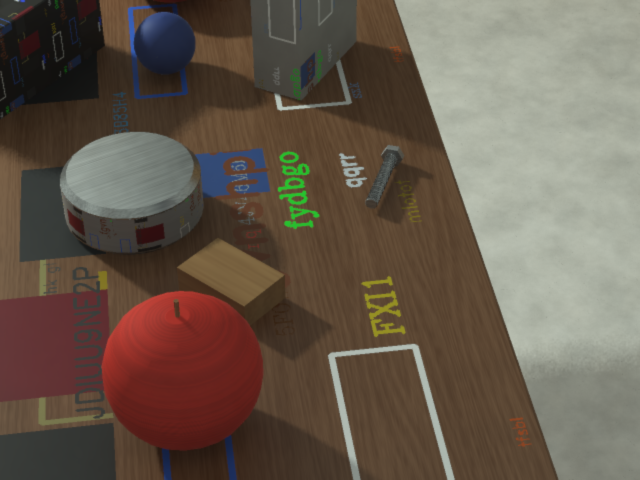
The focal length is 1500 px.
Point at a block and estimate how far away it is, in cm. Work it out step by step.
Pixel: (233, 279)
Edge pixels: (189, 259), (277, 303)
Span in pixels = √((277 − 189)² + (303 − 259)²) = 98 px
Physical span ≈ 5.8 cm
Depth = focal length × physical span ÷ span in pixels = 1500 × 5.8 ÷ 98 = 88.8 cm
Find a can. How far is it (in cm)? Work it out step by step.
Pixel: (132, 193)
Edge pixels: (62, 199), (201, 187)
Span in pixels = √((201 − 62)² + (199 − 187)²) = 140 px
Physical span ≈ 8.2 cm
Depth = focal length × physical span ÷ span in pixels = 1500 × 8.2 ÷ 140 = 87.9 cm
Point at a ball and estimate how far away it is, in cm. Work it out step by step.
Pixel: (164, 43)
Edge pixels: (165, 12), (165, 74)
Span in pixels = 74 − 12 = 62 px
Physical span ≈ 4.2 cm
Depth = focal length × physical span ÷ span in pixels = 1500 × 4.2 ÷ 62 = 101.6 cm
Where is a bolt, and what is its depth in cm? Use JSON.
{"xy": [384, 174], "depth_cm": 93.9}
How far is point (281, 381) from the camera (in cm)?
81.4
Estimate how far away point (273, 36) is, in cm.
99.6
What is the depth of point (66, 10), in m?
1.024
